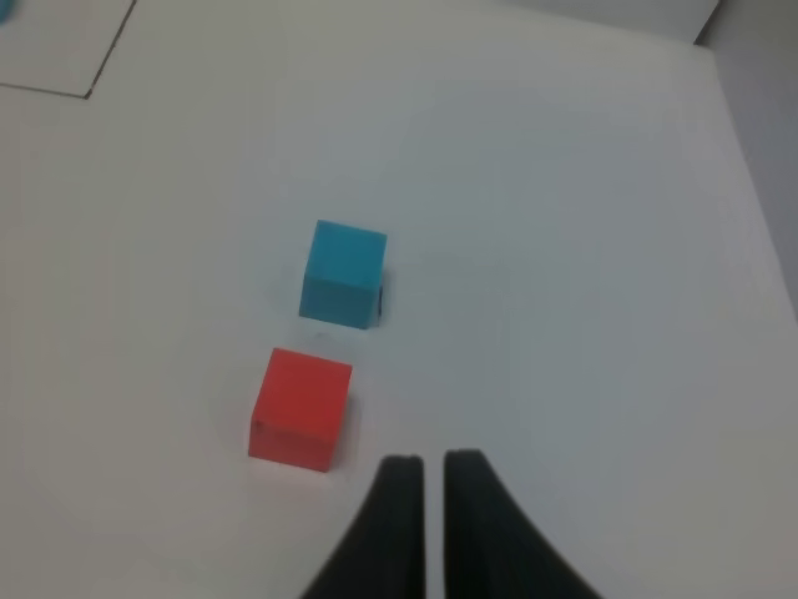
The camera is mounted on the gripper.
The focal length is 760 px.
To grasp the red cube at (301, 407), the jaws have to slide left.
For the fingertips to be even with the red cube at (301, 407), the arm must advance 8.3in.
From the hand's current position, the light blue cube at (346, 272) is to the left.
